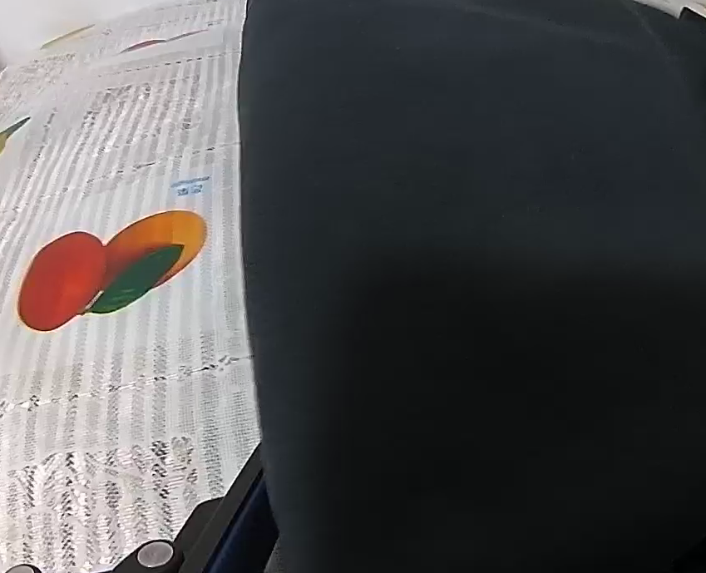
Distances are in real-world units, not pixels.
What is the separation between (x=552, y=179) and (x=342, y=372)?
0.068 m

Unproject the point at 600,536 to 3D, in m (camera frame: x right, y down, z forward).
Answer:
(0.037, 0.039, 0.065)

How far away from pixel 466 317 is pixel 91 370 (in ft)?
0.419

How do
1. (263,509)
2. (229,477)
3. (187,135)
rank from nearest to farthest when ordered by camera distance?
1. (263,509)
2. (229,477)
3. (187,135)

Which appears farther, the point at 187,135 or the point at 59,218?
the point at 187,135

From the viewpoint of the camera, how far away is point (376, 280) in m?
0.094

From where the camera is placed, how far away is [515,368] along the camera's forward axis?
83 millimetres

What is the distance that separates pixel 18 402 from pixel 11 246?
0.089 meters

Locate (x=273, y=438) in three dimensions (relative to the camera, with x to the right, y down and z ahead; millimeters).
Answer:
(-13, 24, 80)

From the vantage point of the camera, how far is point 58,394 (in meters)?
0.147

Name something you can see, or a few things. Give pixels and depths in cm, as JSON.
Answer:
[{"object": "fruit-print tablecloth", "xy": [57, 407], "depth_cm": 14.4}, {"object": "dark garment", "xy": [531, 308], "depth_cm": 9.0}]

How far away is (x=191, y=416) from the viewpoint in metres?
0.140

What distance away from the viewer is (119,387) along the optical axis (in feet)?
0.486

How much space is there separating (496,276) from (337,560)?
58mm

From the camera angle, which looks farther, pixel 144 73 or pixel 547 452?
pixel 144 73

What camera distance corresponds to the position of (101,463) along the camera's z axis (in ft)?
0.428

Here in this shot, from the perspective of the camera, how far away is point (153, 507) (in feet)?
0.402

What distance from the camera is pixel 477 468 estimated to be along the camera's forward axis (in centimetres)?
7.4
